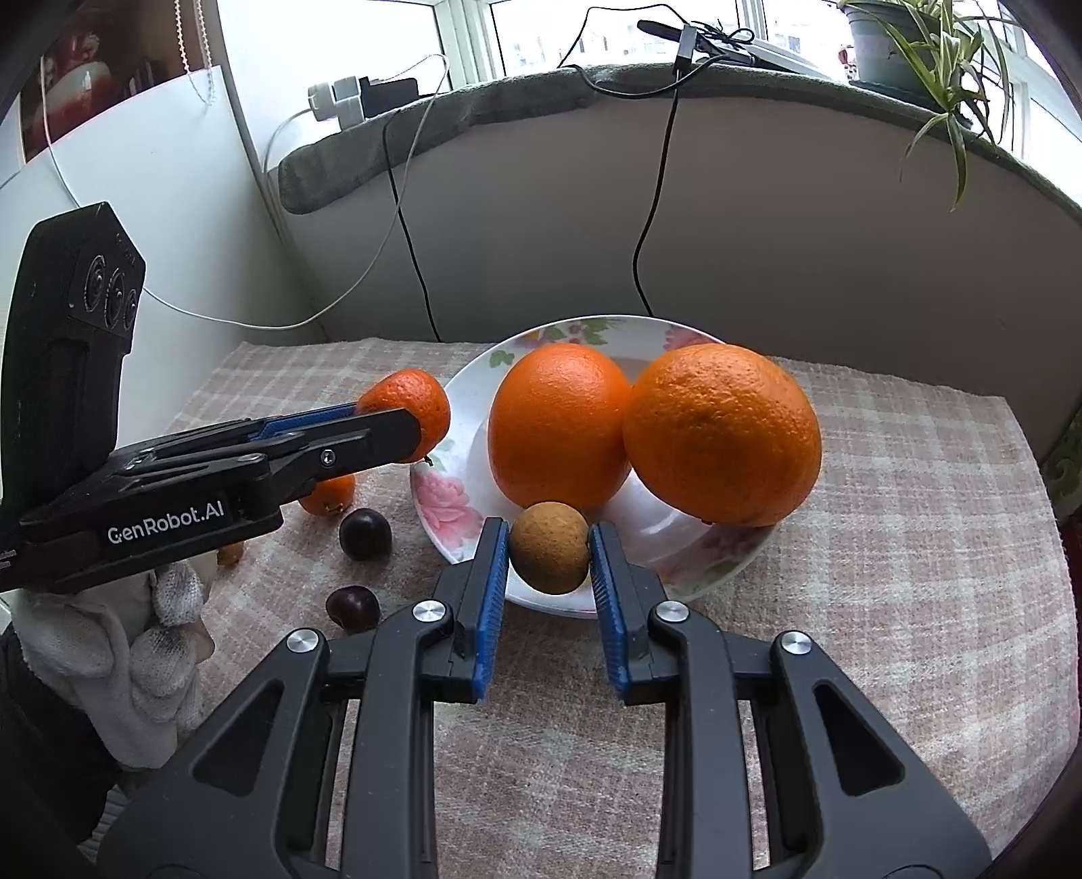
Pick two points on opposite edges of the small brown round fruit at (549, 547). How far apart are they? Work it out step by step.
Physical size ≈ 2.7 cm
Edges: (549, 502), (549, 594)
Size in pixels = 594 − 502 = 92 px
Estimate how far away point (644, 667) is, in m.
0.07
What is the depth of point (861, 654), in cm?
11.5
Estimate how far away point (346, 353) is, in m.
0.34
